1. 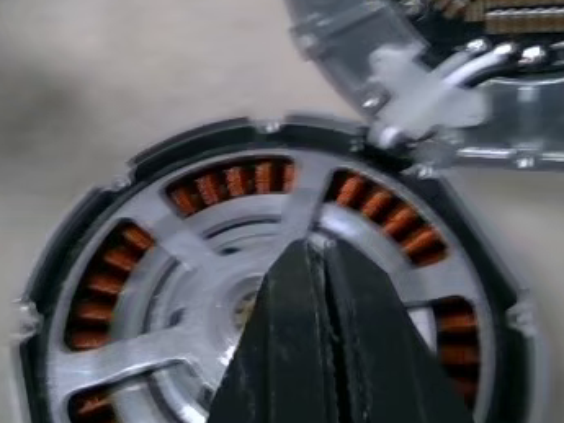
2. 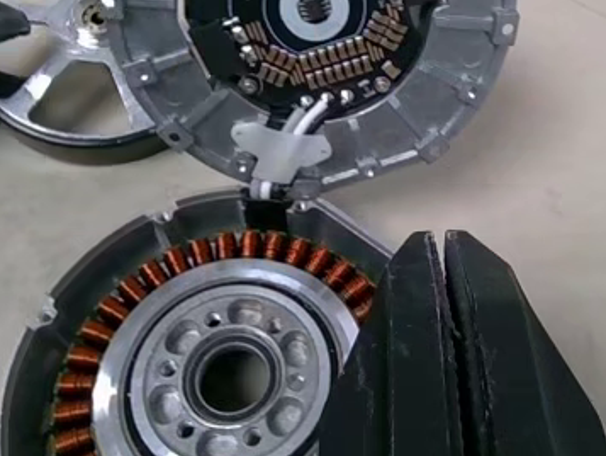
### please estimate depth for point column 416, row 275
8.3 cm

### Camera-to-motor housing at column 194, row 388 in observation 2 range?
13.7 cm

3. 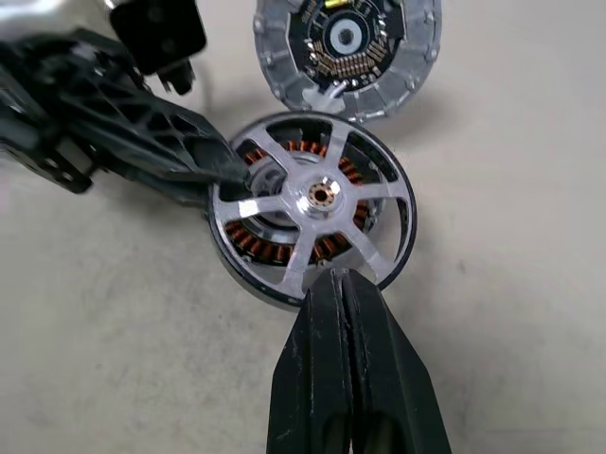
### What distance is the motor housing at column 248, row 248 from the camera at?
14.3 cm

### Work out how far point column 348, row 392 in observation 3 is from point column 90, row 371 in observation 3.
14.4 cm

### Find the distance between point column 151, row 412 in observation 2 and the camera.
13.4 cm

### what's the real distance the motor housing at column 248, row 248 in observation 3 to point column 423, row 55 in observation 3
12.0 cm

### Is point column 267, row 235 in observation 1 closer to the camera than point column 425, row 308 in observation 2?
no

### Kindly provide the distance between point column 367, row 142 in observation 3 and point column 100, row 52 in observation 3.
11.5 cm

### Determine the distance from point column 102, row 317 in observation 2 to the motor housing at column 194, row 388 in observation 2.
2.7 cm

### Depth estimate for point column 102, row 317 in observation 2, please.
14.9 cm

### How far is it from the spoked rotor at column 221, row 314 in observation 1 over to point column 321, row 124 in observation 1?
4.1 cm

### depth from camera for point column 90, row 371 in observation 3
16.0 cm

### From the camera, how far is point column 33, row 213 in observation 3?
19.7 cm

